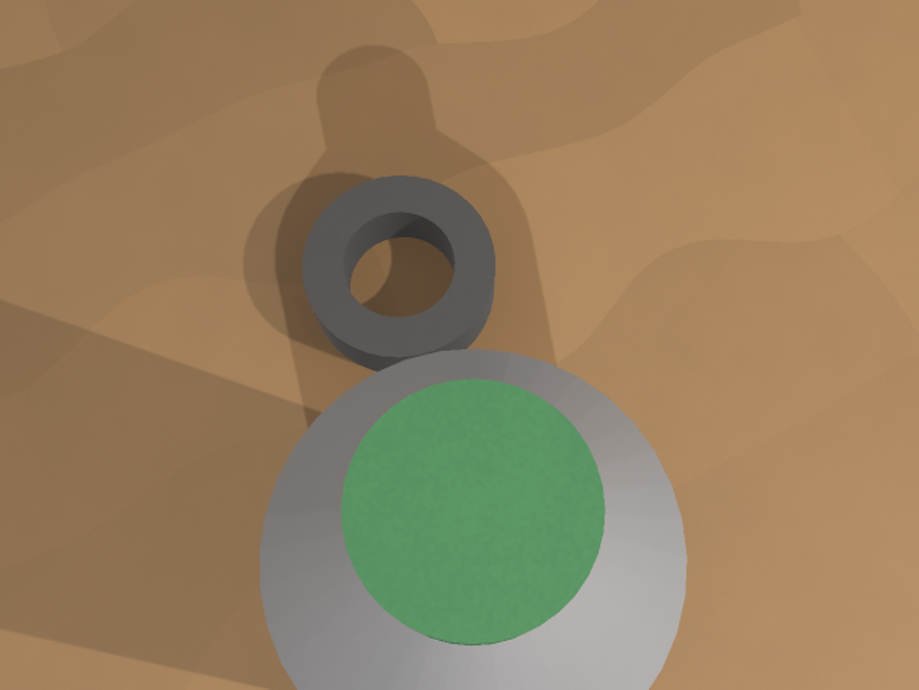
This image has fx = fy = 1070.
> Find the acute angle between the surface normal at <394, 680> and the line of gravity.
Approx. 59°
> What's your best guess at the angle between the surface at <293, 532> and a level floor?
Approx. 59°
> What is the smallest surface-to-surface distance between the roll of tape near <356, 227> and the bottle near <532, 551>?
Approx. 1.2 inches
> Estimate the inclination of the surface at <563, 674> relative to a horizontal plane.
Approx. 59°
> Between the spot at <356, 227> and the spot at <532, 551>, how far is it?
Approx. 7.9 inches
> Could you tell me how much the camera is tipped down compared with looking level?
Approx. 74°
